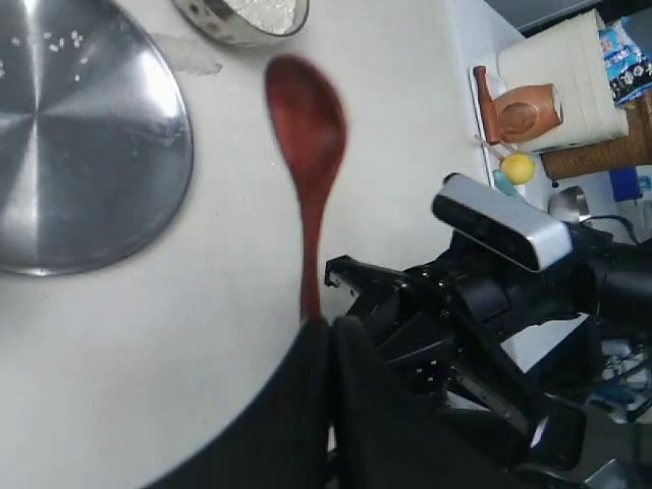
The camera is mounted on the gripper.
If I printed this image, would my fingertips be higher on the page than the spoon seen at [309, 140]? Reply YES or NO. NO
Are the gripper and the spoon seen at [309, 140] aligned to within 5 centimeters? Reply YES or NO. YES
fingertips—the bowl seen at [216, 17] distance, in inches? 12.9
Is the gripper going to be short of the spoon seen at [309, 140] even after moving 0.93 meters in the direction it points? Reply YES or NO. NO
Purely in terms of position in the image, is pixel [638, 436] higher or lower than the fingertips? lower
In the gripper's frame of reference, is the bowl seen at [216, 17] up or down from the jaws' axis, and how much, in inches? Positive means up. 3.2
